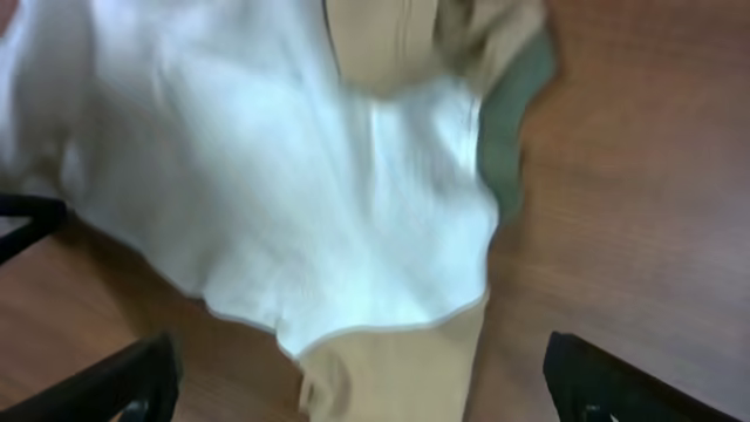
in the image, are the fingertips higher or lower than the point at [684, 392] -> higher
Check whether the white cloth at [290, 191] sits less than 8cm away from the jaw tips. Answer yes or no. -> no
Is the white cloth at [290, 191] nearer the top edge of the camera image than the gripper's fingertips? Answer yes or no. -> yes
